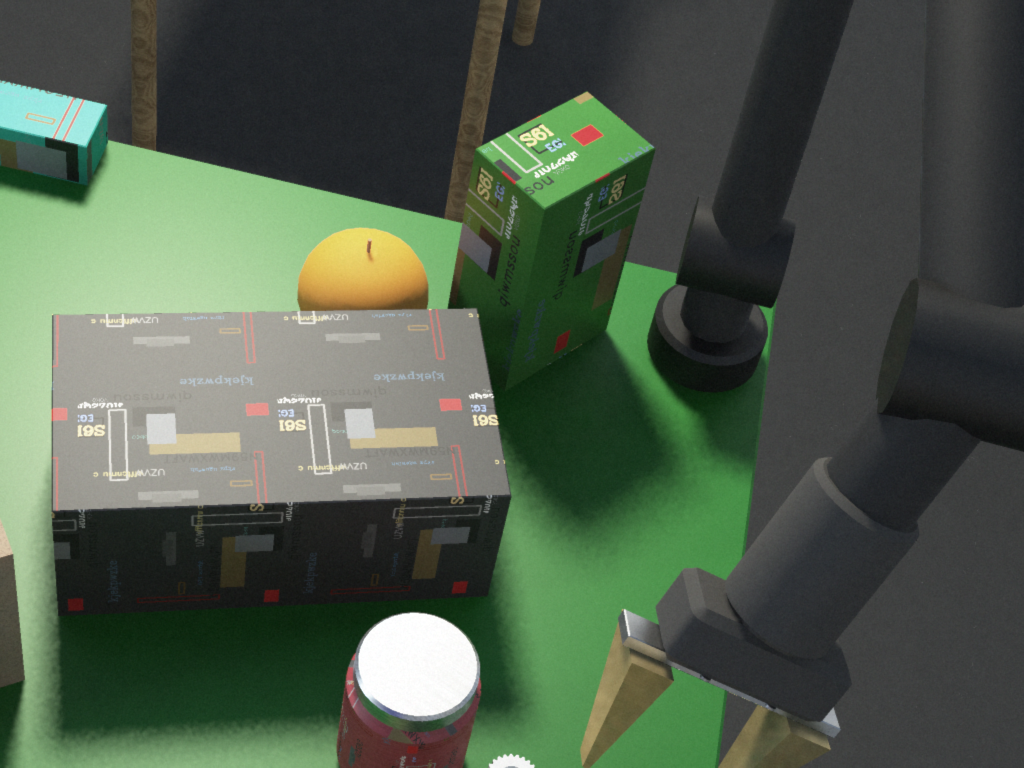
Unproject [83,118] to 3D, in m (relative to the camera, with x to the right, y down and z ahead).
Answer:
(-0.285, -0.177, 1.275)

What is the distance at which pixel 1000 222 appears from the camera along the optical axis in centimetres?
76.7

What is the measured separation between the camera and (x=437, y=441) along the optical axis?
106.1 cm

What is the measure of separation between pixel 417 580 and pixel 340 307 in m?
0.18

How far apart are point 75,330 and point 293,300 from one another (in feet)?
0.66

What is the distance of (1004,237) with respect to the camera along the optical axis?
0.77 metres

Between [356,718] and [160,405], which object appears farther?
[160,405]

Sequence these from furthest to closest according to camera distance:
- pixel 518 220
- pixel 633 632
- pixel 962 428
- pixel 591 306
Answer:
pixel 591 306, pixel 518 220, pixel 633 632, pixel 962 428

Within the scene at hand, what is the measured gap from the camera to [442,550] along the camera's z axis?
1.08 m

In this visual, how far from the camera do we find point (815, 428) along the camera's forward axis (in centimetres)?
214.6

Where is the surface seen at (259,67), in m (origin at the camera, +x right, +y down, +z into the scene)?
(-0.316, -0.396, 2.398)

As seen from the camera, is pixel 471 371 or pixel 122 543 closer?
pixel 122 543

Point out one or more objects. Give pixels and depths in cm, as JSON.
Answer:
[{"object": "box", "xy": [272, 459], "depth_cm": 103.7}]

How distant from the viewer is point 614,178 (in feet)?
3.72

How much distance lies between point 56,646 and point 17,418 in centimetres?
16.4

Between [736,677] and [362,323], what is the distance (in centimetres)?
37.8

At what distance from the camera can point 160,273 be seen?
124.5cm

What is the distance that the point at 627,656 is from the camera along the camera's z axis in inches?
32.30
